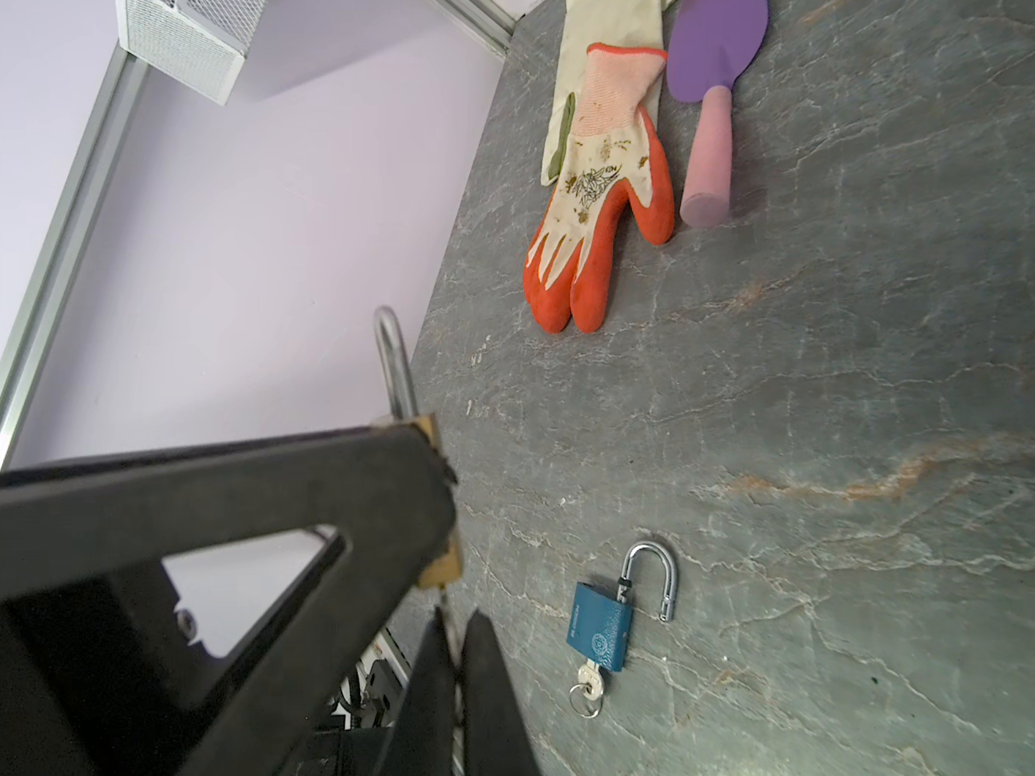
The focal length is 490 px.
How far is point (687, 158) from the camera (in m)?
0.35
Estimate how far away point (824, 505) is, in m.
0.23
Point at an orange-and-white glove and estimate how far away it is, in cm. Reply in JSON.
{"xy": [615, 162], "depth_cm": 38.3}
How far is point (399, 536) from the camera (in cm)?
6.9
